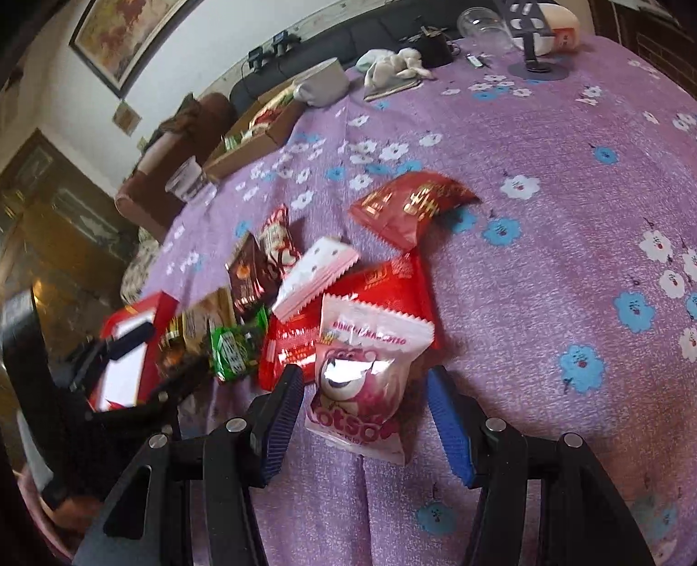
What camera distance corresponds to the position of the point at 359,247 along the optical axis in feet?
0.62

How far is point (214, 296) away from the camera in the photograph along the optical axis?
21.7cm

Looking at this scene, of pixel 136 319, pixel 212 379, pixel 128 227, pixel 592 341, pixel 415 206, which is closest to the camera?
pixel 592 341

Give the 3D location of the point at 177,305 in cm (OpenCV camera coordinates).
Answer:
(-20.0, 2.3, 28.3)

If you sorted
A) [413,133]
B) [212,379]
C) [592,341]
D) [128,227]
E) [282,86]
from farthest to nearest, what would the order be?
[128,227]
[282,86]
[413,133]
[212,379]
[592,341]

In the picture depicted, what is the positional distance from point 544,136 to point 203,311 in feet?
1.01

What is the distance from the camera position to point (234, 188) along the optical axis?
1.228 ft

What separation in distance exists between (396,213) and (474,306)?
6.8 cm

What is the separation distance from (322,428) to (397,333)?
57 mm

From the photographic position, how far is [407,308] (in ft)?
0.44

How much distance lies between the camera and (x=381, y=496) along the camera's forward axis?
0.336 ft

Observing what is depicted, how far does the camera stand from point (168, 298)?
27.5 centimetres

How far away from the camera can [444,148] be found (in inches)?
7.92

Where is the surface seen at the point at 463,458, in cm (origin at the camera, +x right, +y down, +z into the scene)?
(3.2, 5.0, 6.3)

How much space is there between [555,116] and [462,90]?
0.12 m

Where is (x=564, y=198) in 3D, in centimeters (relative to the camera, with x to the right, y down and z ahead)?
(13.2, -5.4, 13.0)

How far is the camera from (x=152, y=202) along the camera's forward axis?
3.540 ft

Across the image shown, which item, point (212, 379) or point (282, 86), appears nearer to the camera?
point (212, 379)

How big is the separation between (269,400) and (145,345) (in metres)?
0.22

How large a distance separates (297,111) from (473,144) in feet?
1.08

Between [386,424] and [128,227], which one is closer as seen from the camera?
[386,424]

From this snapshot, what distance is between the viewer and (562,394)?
0.09 meters

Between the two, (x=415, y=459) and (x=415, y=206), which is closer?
(x=415, y=459)
